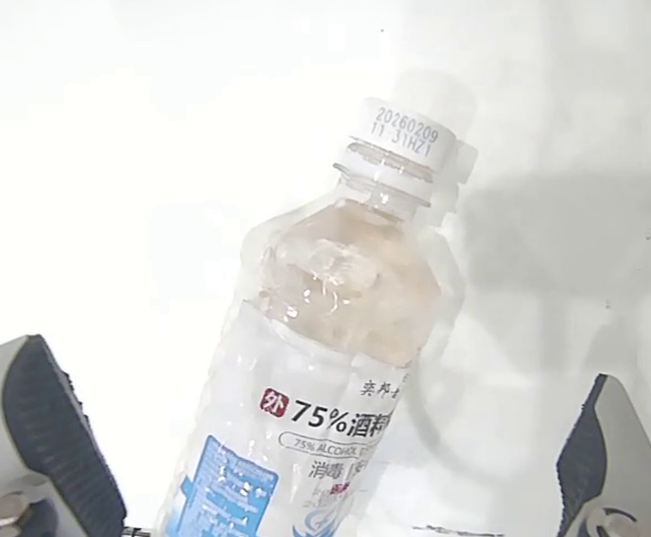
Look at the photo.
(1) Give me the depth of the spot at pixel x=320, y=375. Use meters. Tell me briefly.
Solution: Relative to the camera, the spot at pixel x=320, y=375 sits at a depth of 0.156 meters.
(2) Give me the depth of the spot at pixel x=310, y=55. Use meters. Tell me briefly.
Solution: Relative to the camera, the spot at pixel x=310, y=55 sits at a depth of 0.222 meters.
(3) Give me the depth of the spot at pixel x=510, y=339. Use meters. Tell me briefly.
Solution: Relative to the camera, the spot at pixel x=510, y=339 sits at a depth of 0.221 meters.
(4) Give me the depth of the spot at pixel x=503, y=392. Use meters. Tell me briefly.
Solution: Relative to the camera, the spot at pixel x=503, y=392 sits at a depth of 0.224 meters.
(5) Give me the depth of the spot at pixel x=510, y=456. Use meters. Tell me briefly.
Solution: Relative to the camera, the spot at pixel x=510, y=456 sits at a depth of 0.225 meters.
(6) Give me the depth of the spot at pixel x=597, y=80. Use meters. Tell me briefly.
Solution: Relative to the camera, the spot at pixel x=597, y=80 sits at a depth of 0.206 meters.
